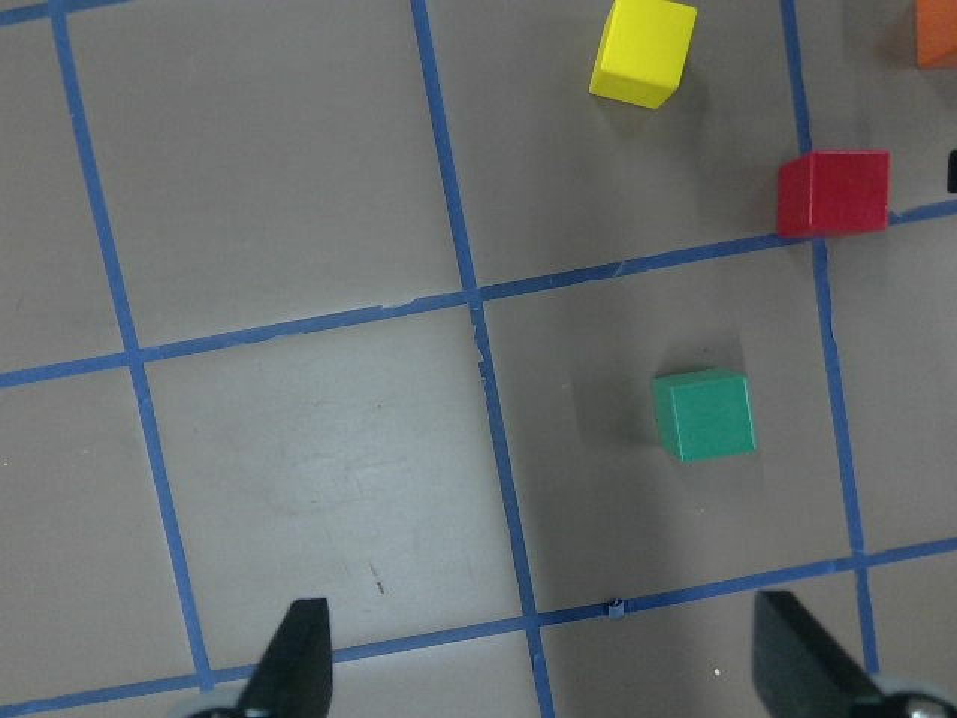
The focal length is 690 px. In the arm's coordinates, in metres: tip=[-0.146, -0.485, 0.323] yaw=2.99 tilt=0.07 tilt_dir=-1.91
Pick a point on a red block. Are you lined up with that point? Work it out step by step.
Red block: at (832, 193)
Going straight down, the gripper lands at: (497, 423)
Offset right in the image ≈ 0.208 m
Offset up in the image ≈ 0.146 m
Image right, in the arm's axes = (cos(yaw), sin(yaw)) = (cos(2.99), sin(2.99)) = (-0.989, 0.151)
Image up, in the arm's axes = (-sin(yaw), cos(yaw)) = (-0.151, -0.989)
Move = offset right × image right + offset up × image up = 0.208 × (-0.989, 0.151) + 0.146 × (-0.151, -0.989) = (-0.228, -0.113) m
Target = tip + move = (-0.146, -0.485) + (-0.228, -0.113) = (-0.374, -0.598) m
Length of the move = √((-0.228)² + (-0.113)²) = 0.254 m
Lined up (within 0.02 m)? 0.254 ≥ 0.02, so no
